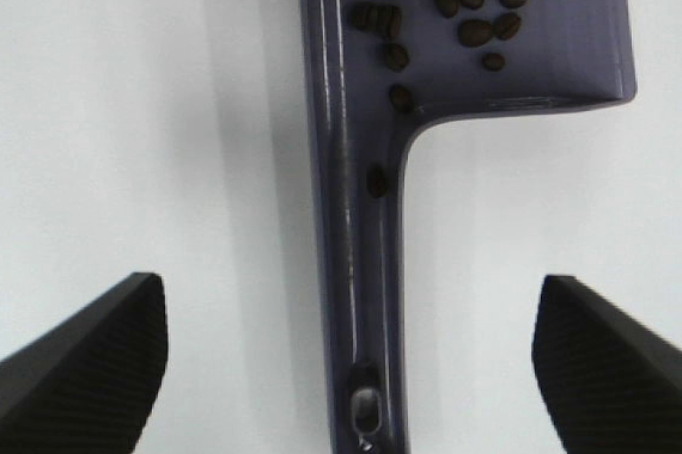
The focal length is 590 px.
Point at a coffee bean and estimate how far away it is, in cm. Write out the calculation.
Pixel: (474, 32)
Edges: (458, 33), (492, 33)
Size in the image = 492 - 458 = 34 px
Actual size: about 1.3 cm
Depth = focal length * actual size / size in the image = 590 * 1.3 / 34 = 22.6 cm
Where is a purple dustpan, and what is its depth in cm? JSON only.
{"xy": [570, 55], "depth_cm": 22.8}
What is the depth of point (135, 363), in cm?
10.4
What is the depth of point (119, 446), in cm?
9.9
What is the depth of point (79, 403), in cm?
8.4
